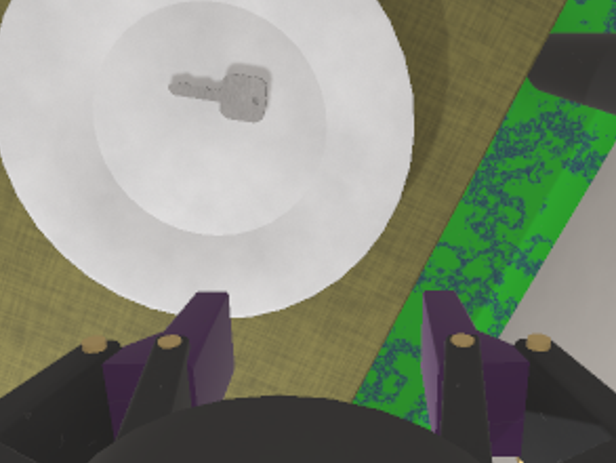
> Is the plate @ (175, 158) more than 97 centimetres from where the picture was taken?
no
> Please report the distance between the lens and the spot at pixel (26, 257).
43.6 centimetres
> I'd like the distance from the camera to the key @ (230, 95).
38.7 centimetres
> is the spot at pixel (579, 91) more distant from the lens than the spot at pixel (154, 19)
yes
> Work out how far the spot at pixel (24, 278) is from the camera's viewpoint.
44.0 centimetres
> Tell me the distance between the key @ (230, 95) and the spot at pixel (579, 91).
51.6 centimetres
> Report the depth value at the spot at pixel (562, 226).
102.0 centimetres
